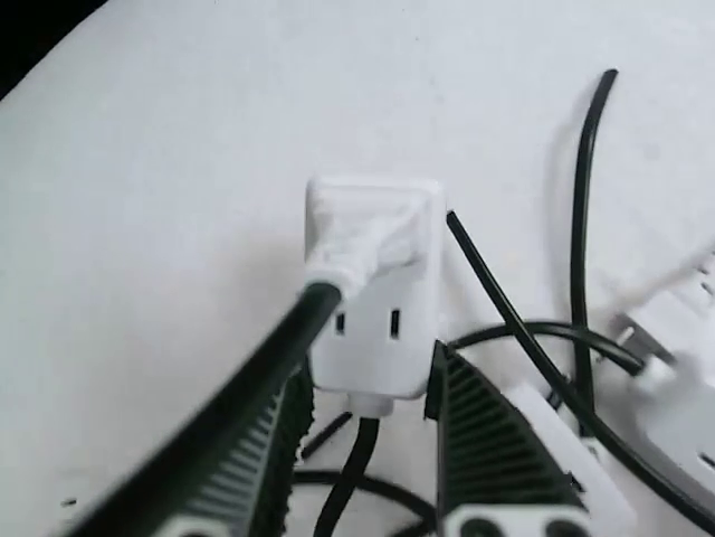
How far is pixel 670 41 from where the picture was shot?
184 millimetres

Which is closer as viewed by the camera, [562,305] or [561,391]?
[561,391]

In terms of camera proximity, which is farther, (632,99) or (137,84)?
(137,84)

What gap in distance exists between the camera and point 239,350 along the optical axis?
20.9cm

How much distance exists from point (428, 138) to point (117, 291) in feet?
0.50

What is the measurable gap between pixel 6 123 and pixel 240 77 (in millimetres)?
132

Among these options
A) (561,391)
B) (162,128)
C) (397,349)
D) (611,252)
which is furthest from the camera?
(162,128)

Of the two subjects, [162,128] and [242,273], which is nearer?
[242,273]

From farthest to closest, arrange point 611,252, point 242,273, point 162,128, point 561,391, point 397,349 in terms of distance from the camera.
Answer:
point 162,128 → point 242,273 → point 611,252 → point 561,391 → point 397,349

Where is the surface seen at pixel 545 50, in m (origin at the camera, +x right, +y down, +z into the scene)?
(0.072, -0.084, 0.195)

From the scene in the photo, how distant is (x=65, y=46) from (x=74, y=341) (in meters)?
0.15

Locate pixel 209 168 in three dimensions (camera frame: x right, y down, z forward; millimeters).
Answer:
(-67, -45, 225)

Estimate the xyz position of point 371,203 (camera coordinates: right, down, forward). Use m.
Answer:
(0.003, -0.014, 0.105)

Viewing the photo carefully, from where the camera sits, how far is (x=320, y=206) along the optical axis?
0.355ft

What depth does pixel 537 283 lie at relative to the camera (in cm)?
18.3

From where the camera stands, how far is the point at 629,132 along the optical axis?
7.21 inches

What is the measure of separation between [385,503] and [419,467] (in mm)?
18

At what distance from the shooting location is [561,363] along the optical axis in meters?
0.18

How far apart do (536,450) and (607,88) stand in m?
0.15

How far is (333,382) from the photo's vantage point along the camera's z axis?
11.6 cm

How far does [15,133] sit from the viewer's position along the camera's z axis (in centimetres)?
25.7

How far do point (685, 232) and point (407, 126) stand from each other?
10.7cm

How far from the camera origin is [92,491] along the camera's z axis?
215 mm
